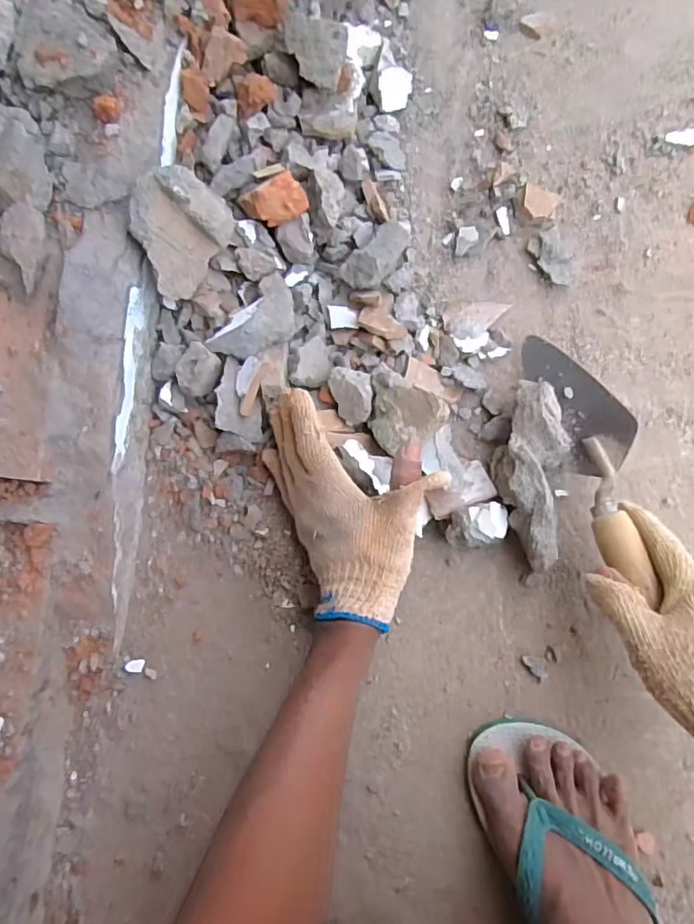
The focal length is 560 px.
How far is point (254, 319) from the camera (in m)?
0.467
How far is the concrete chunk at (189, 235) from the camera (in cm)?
45.0
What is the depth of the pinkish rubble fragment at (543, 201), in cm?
51.8
